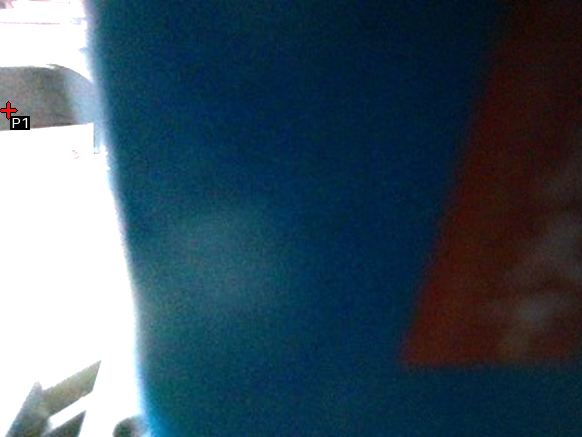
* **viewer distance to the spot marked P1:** 82.8 cm.
